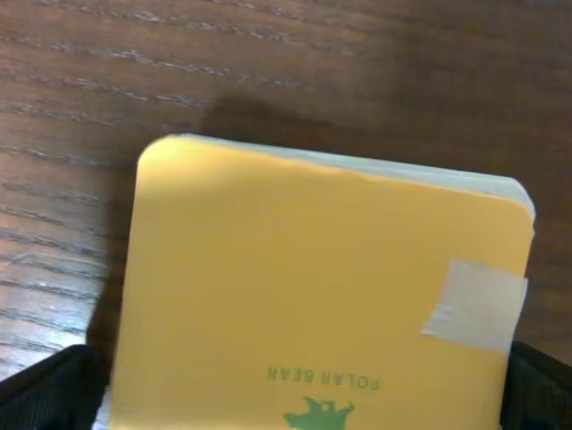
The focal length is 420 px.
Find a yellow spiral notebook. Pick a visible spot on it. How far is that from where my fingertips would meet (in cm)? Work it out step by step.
Where the fingertips would meet: at (291, 375), depth ≈ 9.5 cm
Yellow spiral notebook: at (326, 283), depth ≈ 7.9 cm
Ahead = object depth − fingertip depth = 7.9 − 9.5 = -1.6 cm
Right of the fingertips ≈ 0.7 cm
Down from the fingertips ≈ -2.3 cm
Distance = √(ahead² + right² + down²) = √((-1.6)² + 0.7² + (-2.3)²) = 2.9 cm
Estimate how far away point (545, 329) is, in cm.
10.4
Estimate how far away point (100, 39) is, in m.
0.09
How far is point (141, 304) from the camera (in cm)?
7.8
